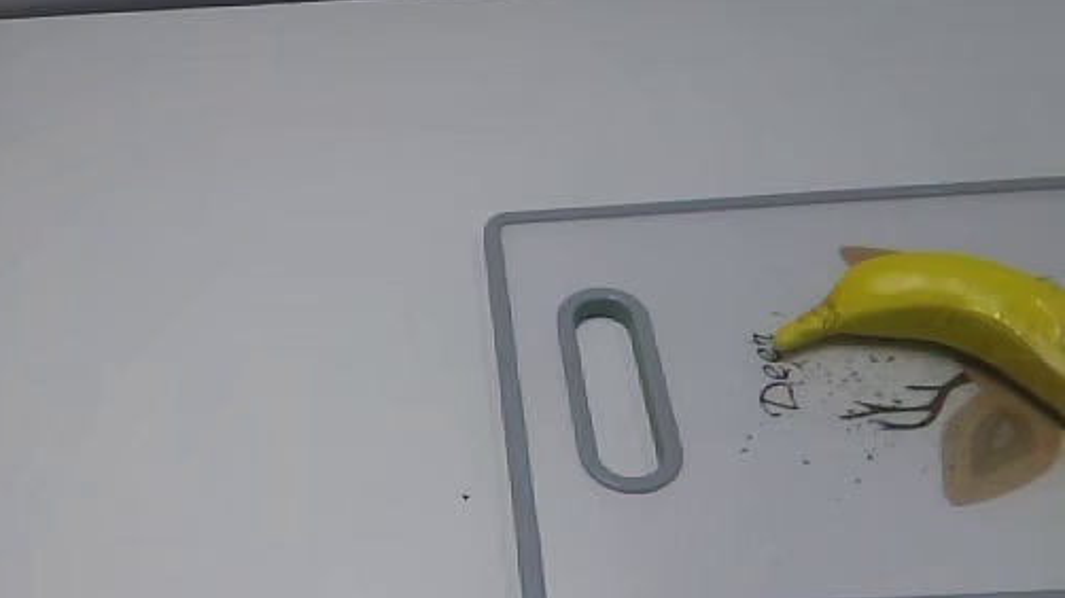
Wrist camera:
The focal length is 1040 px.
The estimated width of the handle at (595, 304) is 41 mm.
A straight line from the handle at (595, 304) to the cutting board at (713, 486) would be 108 mm long.
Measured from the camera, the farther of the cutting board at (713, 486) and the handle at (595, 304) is the handle.
